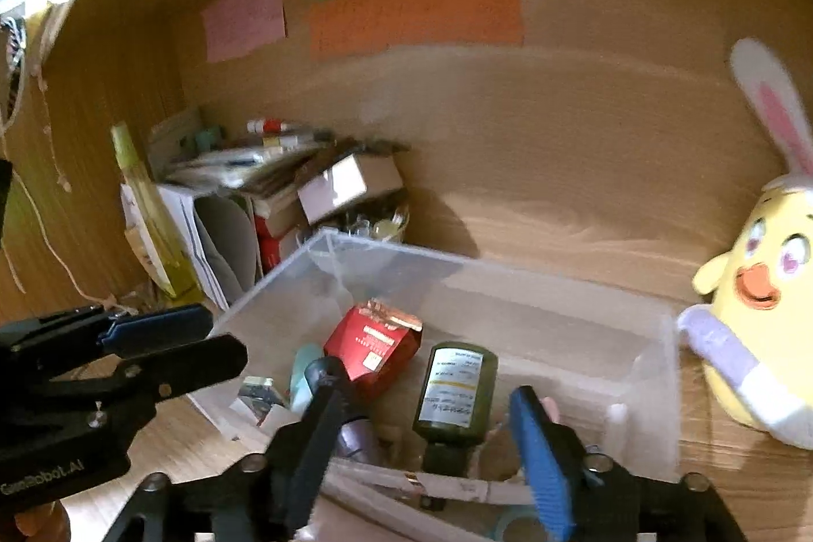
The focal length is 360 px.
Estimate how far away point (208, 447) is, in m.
0.212
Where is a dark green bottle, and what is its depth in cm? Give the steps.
Position in the image: (455, 393)
Endpoints: (419, 401), (489, 417)
Apparent size = √((489 - 419)² + (417 - 401)²) = 72 px
Real size ≈ 3.8 cm
Depth = focal length × real size / apparent size = 360 × 3.8 / 72 = 19.0 cm
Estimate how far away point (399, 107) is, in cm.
29.1
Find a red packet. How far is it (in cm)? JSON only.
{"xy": [374, 347], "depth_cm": 23.9}
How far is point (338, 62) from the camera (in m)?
0.278
